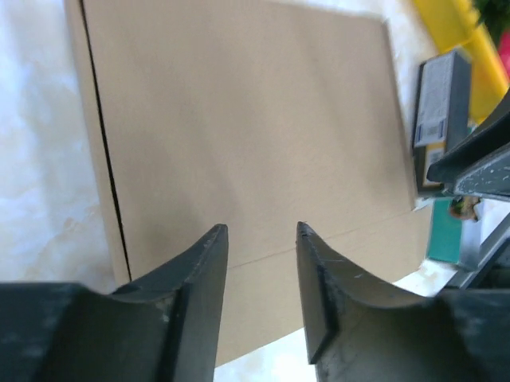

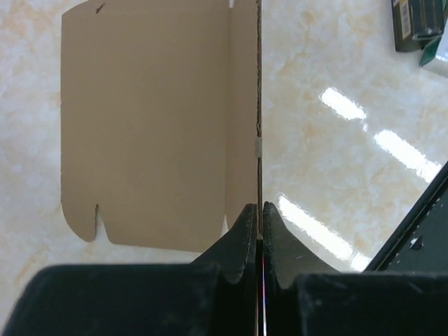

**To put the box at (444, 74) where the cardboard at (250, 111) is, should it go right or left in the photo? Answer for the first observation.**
Left

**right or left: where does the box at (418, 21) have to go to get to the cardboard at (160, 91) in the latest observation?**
Left

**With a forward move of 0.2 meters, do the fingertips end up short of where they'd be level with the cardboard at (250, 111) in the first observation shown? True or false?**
False

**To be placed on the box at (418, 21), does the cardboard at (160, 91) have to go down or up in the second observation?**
Up

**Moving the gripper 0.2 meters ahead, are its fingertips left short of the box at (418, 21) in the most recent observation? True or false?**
True

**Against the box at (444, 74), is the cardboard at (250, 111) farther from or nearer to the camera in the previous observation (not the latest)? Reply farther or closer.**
Closer

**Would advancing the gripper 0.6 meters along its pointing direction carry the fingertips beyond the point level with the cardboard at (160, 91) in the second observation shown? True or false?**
True

